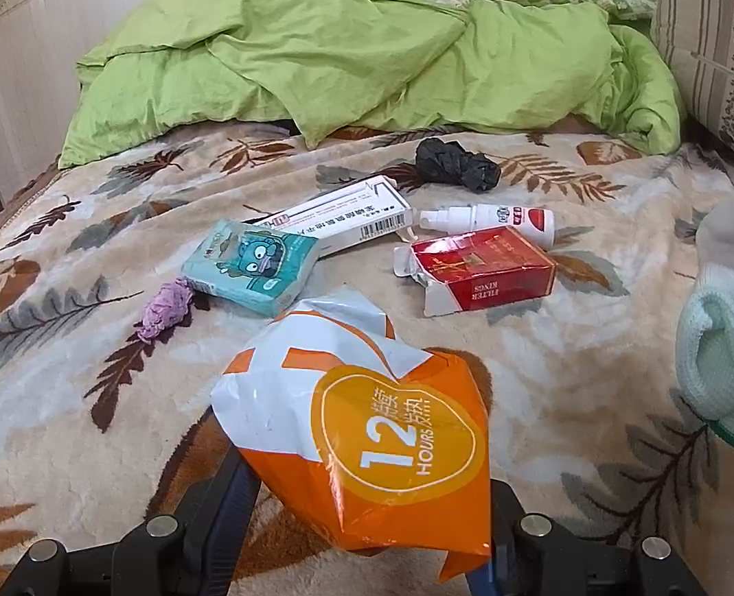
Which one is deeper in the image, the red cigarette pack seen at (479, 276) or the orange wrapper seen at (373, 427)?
The more distant is the red cigarette pack.

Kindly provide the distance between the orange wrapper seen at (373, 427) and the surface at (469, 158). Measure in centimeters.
About 35.7 cm, straight-line.

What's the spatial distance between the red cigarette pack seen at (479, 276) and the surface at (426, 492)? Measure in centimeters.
That's roughly 17.4 cm.

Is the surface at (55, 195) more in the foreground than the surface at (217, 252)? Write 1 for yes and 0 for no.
0

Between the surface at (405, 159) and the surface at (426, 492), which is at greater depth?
That's the surface at (405, 159).

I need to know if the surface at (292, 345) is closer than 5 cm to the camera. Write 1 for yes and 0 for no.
0

